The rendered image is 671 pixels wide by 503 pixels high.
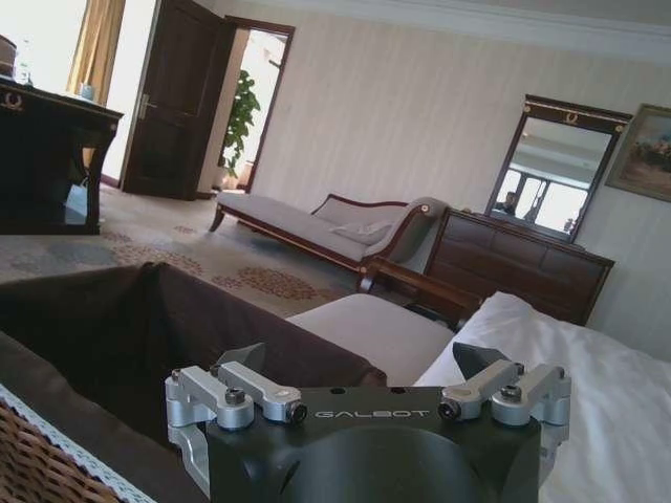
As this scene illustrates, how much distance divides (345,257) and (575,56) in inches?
90.75

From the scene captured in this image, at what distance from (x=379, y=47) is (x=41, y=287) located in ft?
12.38

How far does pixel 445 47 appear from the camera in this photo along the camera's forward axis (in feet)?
11.37

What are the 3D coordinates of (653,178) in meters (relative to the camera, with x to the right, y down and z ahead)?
(2.265, -0.559, 2.933)

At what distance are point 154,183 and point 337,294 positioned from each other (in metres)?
2.41

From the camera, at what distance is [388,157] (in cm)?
372.2

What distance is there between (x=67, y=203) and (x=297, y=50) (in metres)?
2.51

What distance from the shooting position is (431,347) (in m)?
1.38

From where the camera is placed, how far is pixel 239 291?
252.5 cm

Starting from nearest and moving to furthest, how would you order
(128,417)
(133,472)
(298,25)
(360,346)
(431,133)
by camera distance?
(133,472), (128,417), (360,346), (431,133), (298,25)

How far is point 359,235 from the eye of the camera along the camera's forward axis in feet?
10.44

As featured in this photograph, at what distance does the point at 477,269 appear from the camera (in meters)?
3.04

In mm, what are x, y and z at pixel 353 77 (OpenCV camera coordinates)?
(157, -1653, 3792)

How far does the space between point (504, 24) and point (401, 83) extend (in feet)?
2.99

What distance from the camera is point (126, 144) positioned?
12.688 ft

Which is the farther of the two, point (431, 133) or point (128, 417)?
point (431, 133)

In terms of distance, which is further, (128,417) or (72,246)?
(72,246)

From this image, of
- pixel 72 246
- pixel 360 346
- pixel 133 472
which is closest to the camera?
pixel 133 472

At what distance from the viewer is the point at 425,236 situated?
3445 millimetres

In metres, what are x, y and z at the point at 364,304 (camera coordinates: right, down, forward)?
(0.106, 0.183, 1.595)

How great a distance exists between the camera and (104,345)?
0.60 metres

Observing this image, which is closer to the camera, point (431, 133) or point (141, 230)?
point (141, 230)

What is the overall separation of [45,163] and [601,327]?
3.99m
